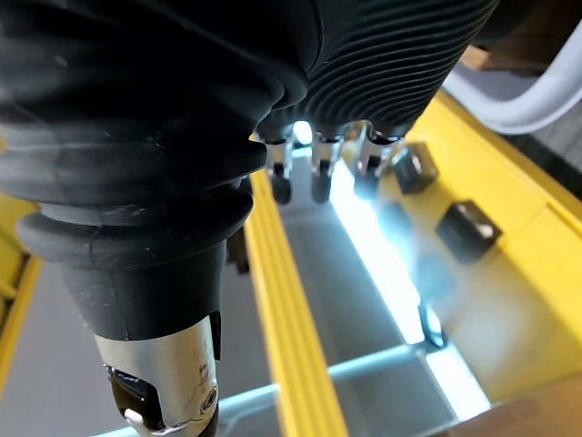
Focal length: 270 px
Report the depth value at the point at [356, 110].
9.4 centimeters or so.
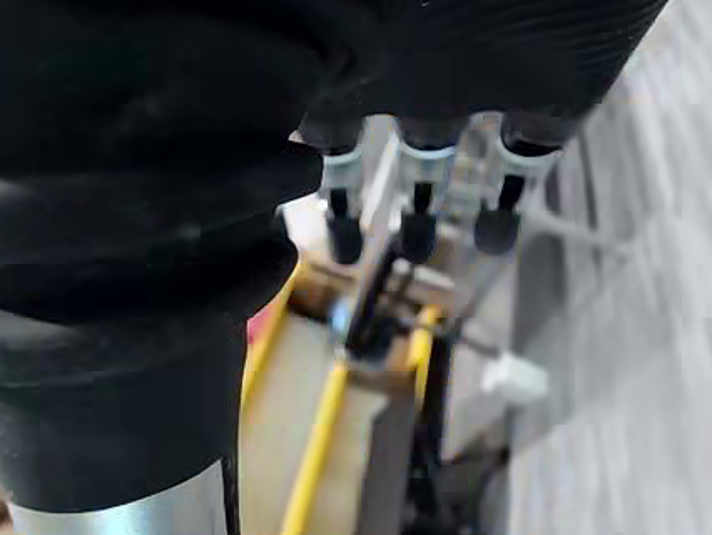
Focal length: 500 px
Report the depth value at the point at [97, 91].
4.6 centimeters or so.
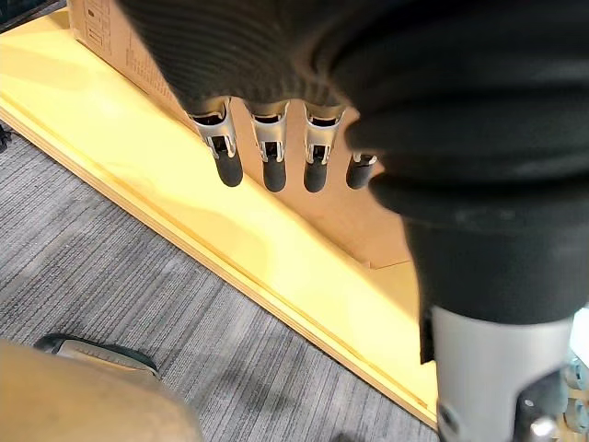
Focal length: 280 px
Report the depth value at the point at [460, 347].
5.6 centimeters or so.
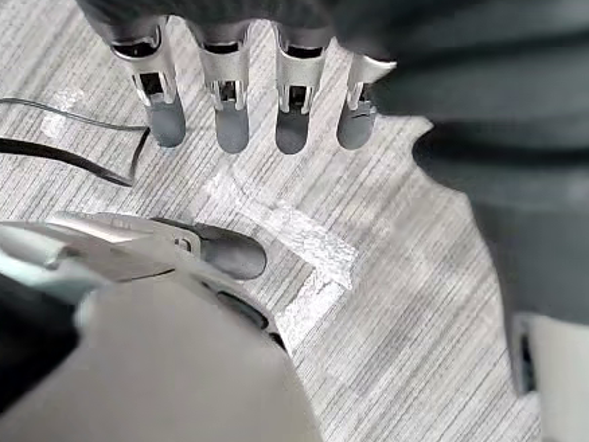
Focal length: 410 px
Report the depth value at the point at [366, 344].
60.6 centimeters or so.
